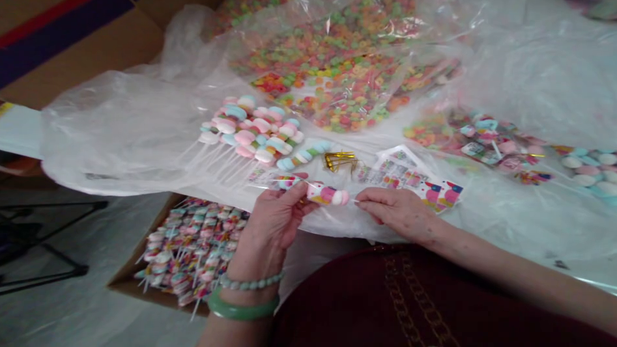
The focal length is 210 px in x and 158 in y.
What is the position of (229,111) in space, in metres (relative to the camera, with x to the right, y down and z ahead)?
(-0.123, -0.131, 0.330)

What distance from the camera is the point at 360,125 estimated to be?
0.364m

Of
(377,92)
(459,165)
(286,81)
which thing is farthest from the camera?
(286,81)

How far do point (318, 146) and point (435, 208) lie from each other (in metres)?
0.226

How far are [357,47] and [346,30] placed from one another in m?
0.046

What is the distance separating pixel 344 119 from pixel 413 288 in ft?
1.038

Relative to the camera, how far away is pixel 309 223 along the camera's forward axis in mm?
336

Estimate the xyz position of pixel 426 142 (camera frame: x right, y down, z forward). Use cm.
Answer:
(20.5, -7.1, 33.6)

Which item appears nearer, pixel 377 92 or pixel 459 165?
pixel 459 165

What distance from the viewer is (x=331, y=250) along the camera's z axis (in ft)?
1.279

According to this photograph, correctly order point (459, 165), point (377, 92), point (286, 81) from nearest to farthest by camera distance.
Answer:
point (459, 165) < point (377, 92) < point (286, 81)

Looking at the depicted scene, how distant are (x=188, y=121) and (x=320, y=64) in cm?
29.5

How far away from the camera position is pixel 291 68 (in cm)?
41.2

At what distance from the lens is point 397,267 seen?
0.276m

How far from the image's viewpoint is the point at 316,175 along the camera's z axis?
0.371 m

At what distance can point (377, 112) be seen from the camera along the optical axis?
35.9 centimetres

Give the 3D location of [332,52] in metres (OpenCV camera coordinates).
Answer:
(0.050, -0.341, 0.396)

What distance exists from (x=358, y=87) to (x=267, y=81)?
18.2cm

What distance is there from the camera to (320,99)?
37.7cm

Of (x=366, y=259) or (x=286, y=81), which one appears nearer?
(x=366, y=259)

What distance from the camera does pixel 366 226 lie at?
320 mm

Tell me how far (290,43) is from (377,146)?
342 millimetres

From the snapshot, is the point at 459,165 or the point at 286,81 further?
the point at 286,81
